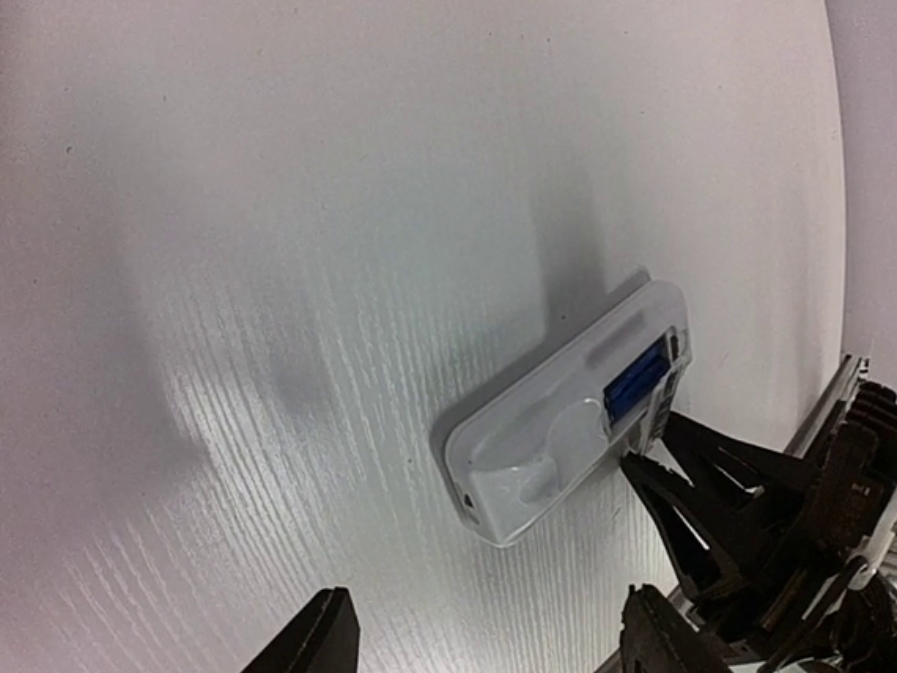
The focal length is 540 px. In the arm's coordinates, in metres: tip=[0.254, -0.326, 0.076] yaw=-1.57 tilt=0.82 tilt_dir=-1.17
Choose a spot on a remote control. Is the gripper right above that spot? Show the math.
Remote control: at (543, 437)
Where the gripper would land: (316, 502)
Error right in the picture ≈ 0.069 m
Error up in the picture ≈ 0.010 m
Picture right, in the arm's axes = (cos(yaw), sin(yaw)) = (cos(-1.57), sin(-1.57)) = (0.001, -1.000)
Picture up, in the arm's axes = (-sin(yaw), cos(yaw)) = (1.000, 0.001)
Move = error right × picture right + error up × picture up = 0.069 × (0.001, -1.000) + 0.010 × (1.000, 0.001) = (0.010, -0.069) m
New position = tip + move = (0.254, -0.326) + (0.010, -0.069) = (0.264, -0.395) m
Length of the move = √(0.010² + (-0.069)²) = 0.070 m
Lined up (within 0.02 m)? 0.070 ≥ 0.02, so no
